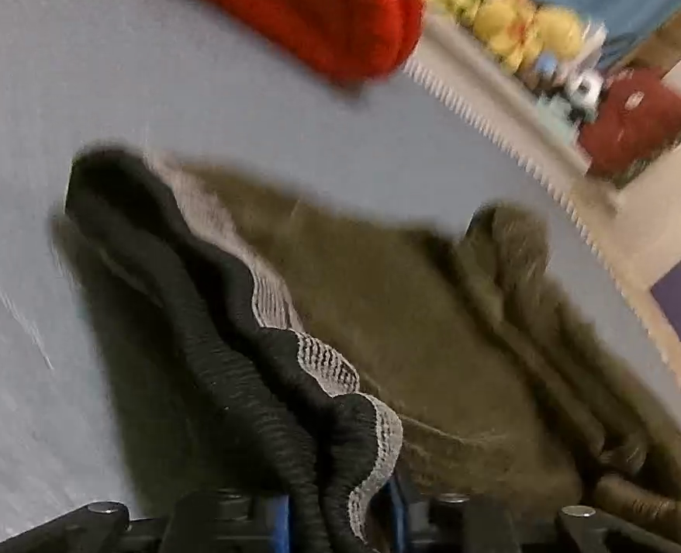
The camera is separated from point [281, 378] by 16.3 cm.
Measured from the camera, point [61, 391] is 16.7 cm away.
Between point [296, 171] and point [614, 286], the lens is nearest to point [296, 171].
In camera coordinates, point [456, 68] has a depth of 121.7 cm.
The z-distance from the camera to point [544, 177] is 141.5 cm.
The distance between the lens and point [544, 129] is 133.9 cm.
The direct distance between point [544, 129] and point [296, 171] works out to 110.5 cm.
